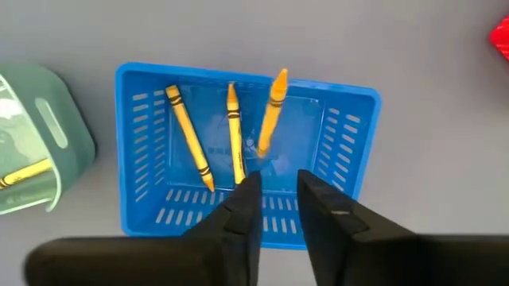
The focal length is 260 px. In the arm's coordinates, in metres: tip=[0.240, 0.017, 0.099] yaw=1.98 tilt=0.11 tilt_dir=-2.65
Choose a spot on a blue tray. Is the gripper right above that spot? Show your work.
Blue tray: at (143, 103)
Spot straight below the gripper: (269, 133)
Error right in the picture ≈ -0.084 m
Error up in the picture ≈ 0.029 m
Picture right, in the arm's axes = (cos(yaw), sin(yaw)) = (cos(1.98), sin(1.98)) = (-0.398, 0.917)
Picture up, in the arm's axes = (-sin(yaw), cos(yaw)) = (-0.917, -0.398)
Move = error right * picture right + error up * picture up = -0.084 * (-0.398, 0.917) + 0.029 * (-0.917, -0.398) = (0.007, -0.089) m
Target = tip + move = (0.240, 0.017) + (0.007, -0.089) = (0.247, -0.072) m
Length of the move = sqrt(0.007^2 + (-0.089)^2) = 0.089 m
Lined up (within 0.02 m)? 0.089 >= 0.02, so no
